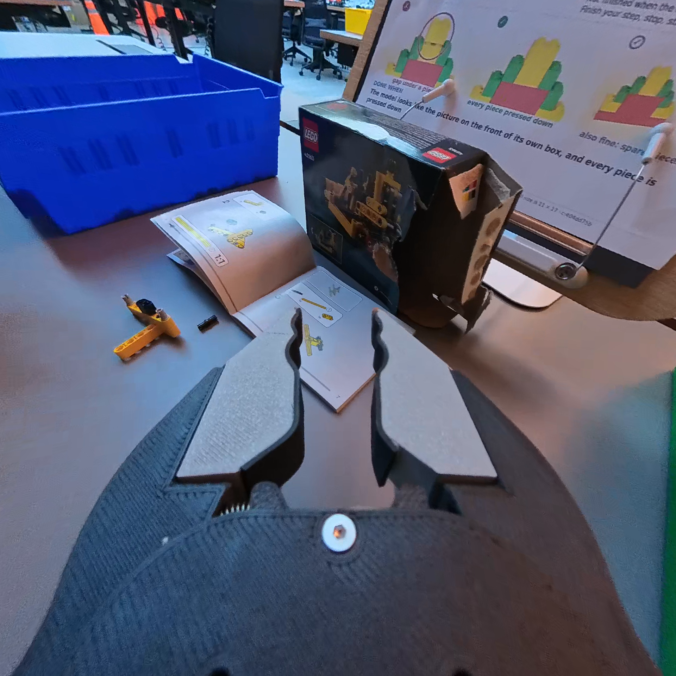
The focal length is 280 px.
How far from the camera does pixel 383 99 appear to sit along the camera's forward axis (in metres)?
0.265

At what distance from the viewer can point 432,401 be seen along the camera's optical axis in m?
0.082

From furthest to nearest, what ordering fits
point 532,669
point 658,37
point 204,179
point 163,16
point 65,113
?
point 163,16 → point 204,179 → point 65,113 → point 658,37 → point 532,669

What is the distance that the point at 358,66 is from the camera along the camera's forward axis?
0.274m

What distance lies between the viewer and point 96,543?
51mm

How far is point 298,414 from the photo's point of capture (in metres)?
0.077

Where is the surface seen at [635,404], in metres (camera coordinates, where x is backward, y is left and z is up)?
(-0.216, -0.227, -0.051)

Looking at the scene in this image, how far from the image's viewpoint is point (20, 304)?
0.230 m

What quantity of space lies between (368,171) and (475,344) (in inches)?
6.36

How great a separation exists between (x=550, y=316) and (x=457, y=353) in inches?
4.58

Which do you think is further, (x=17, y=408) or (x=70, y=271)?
(x=70, y=271)

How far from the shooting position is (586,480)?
6.99 inches

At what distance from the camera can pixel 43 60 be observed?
0.333m

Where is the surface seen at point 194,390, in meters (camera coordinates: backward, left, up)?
(-0.084, 0.043, -0.016)

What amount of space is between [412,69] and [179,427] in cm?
32.8

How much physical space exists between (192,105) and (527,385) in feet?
1.333
